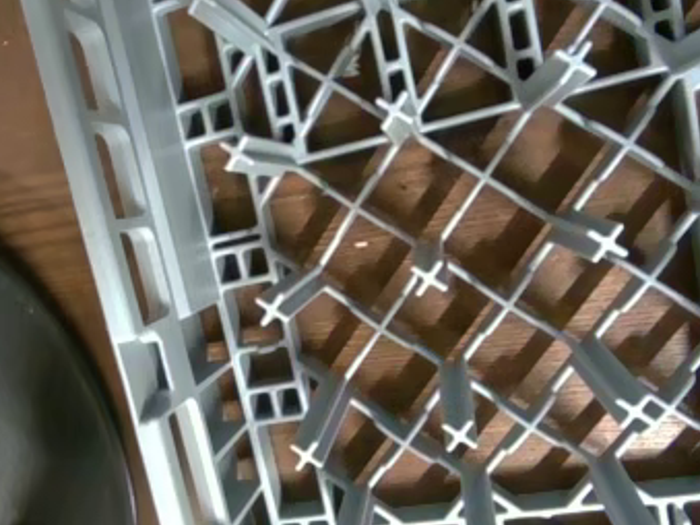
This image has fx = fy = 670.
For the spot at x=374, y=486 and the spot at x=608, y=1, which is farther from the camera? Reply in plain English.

The spot at x=374, y=486.

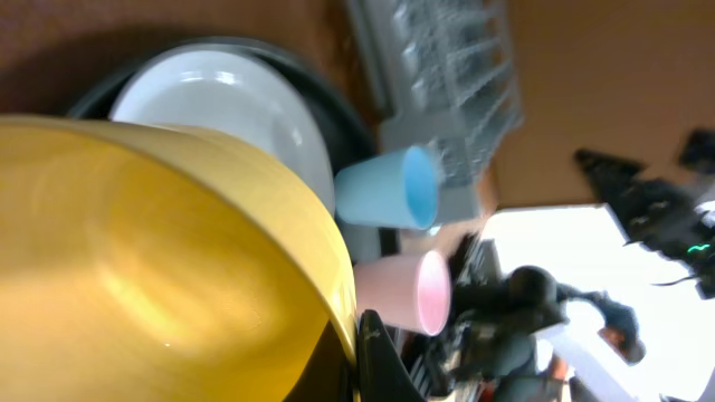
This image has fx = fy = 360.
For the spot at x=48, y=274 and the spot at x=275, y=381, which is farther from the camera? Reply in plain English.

The spot at x=275, y=381.

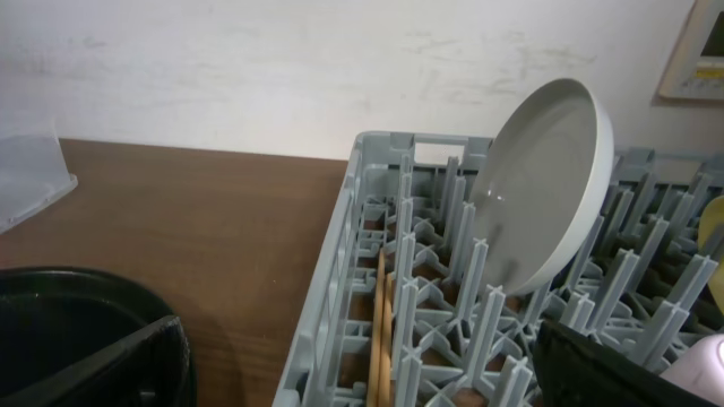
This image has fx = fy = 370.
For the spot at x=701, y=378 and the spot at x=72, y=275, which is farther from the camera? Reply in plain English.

The spot at x=72, y=275.

